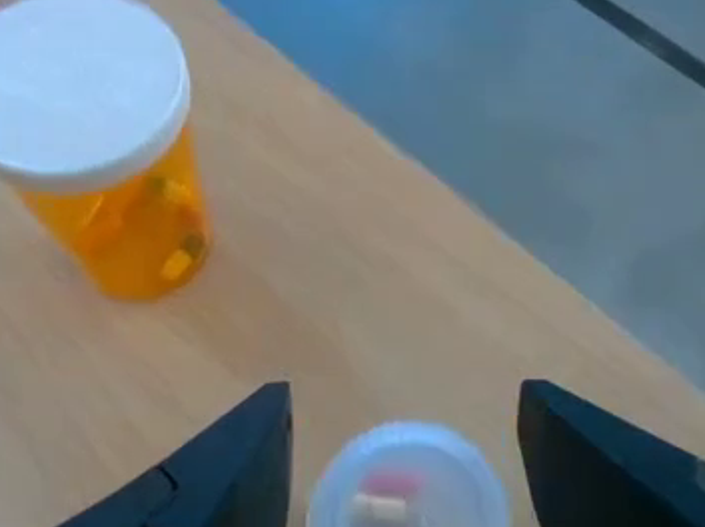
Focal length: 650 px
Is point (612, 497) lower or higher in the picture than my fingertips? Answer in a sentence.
In the picture, point (612, 497) appears lower than the fingertips.

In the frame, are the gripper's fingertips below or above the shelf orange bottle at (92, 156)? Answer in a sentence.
The gripper's fingertips appear below the shelf orange bottle at (92, 156) in the frame.

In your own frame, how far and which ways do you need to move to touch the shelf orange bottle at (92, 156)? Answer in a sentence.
Along the gripper's own axes, the shelf orange bottle at (92, 156) is offset from the fingertips by 2.3 inches left, 1.5 inches up and 0.9 inches forward.

